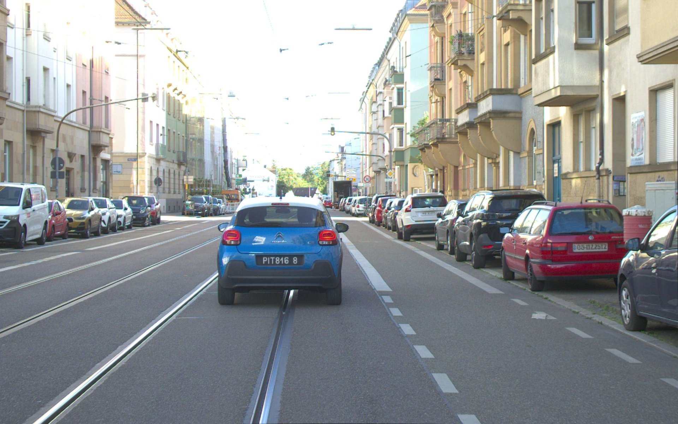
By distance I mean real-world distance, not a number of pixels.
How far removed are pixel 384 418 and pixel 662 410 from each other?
7.18ft

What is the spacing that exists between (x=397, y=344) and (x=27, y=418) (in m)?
4.97

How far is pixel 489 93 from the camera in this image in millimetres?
52038

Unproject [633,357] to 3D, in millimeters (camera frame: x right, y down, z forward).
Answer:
(2912, 1461, 11870)

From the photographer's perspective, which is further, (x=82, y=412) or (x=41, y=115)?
(x=41, y=115)

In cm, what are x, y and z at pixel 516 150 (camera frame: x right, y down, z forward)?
(671, -212, 4523)

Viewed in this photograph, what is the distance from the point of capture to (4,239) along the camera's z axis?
3567cm

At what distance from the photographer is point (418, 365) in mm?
10934

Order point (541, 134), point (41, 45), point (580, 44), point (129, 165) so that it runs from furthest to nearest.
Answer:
point (129, 165) → point (41, 45) → point (541, 134) → point (580, 44)

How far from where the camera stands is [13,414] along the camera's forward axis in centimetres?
850

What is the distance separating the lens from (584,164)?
112 feet

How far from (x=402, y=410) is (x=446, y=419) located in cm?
44

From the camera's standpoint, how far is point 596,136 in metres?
32.8

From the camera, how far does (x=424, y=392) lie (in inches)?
371

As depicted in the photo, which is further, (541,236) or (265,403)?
(541,236)

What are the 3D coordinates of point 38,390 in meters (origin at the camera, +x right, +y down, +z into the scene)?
(-2.33, 1.42, 9.45)

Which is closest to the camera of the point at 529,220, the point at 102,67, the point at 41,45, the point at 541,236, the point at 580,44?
the point at 541,236

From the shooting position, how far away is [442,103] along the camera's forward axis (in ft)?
249

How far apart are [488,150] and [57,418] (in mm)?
41759

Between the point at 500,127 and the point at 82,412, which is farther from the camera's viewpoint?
the point at 500,127

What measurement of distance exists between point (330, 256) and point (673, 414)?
7.36 meters

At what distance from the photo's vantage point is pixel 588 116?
34.2 metres

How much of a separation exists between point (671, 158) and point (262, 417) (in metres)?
19.7
